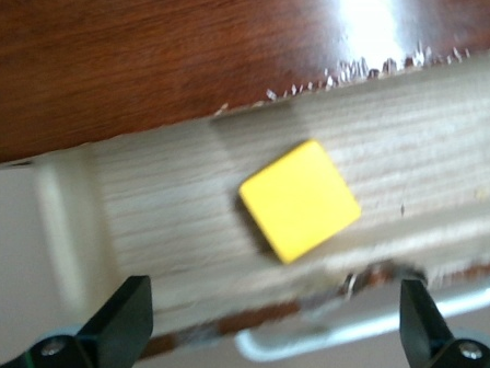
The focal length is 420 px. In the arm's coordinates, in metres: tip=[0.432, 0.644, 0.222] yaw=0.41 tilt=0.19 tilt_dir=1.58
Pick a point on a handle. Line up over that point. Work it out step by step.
Handle: pixel (257, 346)
Going straight down, the gripper lands at: (278, 254)
Offset right in the image ~ -0.013 m
Offset up in the image ~ -0.057 m
Image right, in the arm's axes = (cos(yaw), sin(yaw)) = (cos(0.41), sin(0.41)) = (0.917, 0.399)
Image up, in the arm's axes = (-sin(yaw), cos(yaw)) = (-0.399, 0.917)
Move = offset right * image right + offset up * image up = -0.013 * (0.917, 0.399) + (-0.057) * (-0.399, 0.917) = (0.011, -0.057) m
Goal = tip + move = (0.432, 0.644) + (0.011, -0.057) = (0.443, 0.587) m
Length of the move = sqrt(0.011**2 + (-0.057)**2) = 0.058 m
Lined up before the move (within 0.02 m)? 0.058 >= 0.02, so no
